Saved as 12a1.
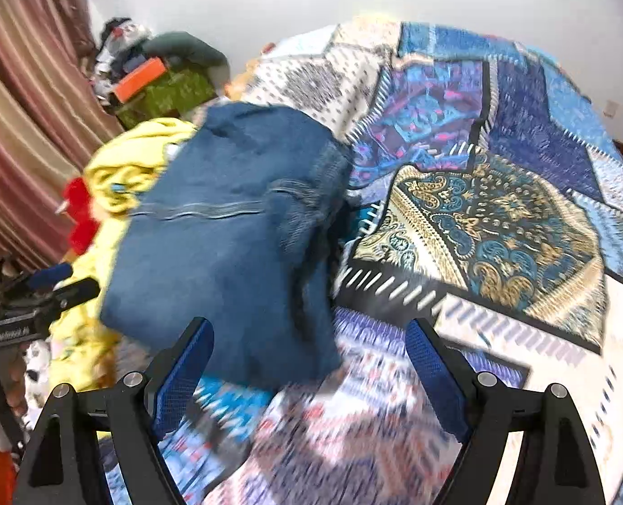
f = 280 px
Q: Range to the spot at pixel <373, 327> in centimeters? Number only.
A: 16.2
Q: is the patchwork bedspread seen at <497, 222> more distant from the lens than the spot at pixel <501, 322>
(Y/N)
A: Y
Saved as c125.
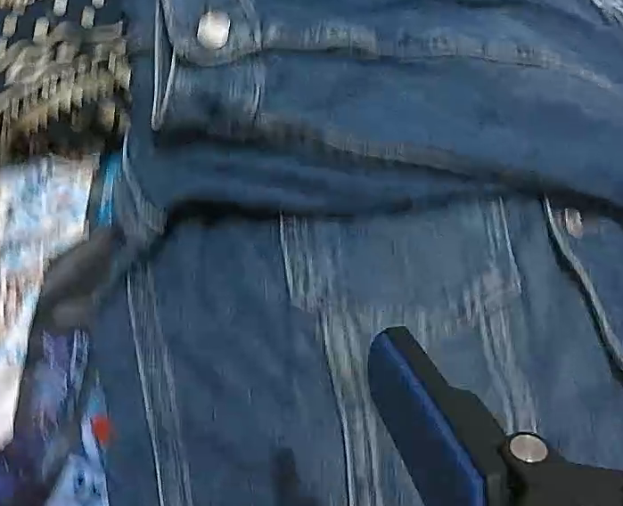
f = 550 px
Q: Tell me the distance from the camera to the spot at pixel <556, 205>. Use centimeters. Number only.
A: 27.9
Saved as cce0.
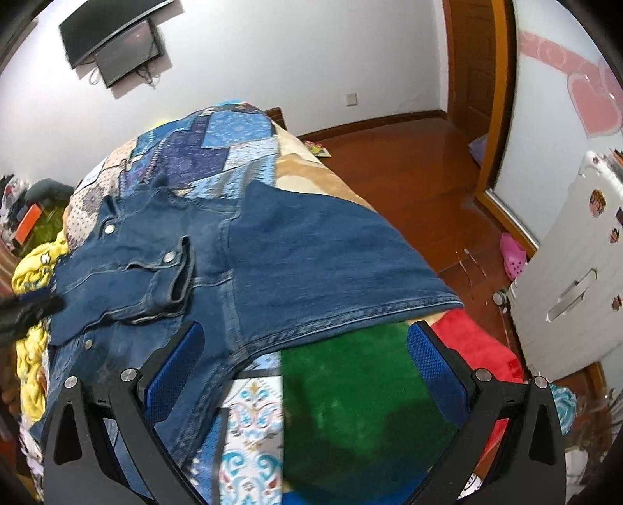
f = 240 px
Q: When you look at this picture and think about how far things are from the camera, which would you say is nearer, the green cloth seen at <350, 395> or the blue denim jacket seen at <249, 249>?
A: green cloth
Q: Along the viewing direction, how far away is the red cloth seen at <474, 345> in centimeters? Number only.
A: 16.9
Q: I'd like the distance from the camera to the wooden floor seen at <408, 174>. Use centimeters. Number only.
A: 112.4
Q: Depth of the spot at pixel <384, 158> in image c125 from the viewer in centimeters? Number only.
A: 25.5
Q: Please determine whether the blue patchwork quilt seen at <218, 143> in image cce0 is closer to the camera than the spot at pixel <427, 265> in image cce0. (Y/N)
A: N
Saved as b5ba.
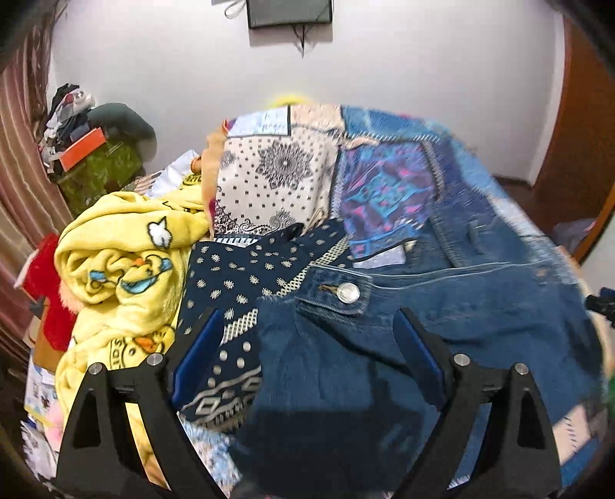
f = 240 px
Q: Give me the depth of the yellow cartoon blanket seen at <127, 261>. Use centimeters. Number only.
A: 24.4
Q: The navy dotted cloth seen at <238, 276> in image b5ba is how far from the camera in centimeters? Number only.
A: 26.0
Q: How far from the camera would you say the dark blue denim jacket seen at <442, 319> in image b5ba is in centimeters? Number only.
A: 18.7
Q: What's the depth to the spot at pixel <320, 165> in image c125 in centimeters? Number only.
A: 25.5
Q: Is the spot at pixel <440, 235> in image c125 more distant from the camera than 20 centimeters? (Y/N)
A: Y
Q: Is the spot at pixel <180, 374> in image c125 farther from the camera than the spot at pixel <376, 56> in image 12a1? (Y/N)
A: N
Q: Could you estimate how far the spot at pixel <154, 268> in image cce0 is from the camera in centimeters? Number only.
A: 25.7
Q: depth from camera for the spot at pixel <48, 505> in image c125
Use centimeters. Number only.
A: 19.0
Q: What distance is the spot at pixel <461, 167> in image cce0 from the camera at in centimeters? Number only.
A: 108.5
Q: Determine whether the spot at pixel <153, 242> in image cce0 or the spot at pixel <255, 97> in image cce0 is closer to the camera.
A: spot at pixel <153, 242> in image cce0
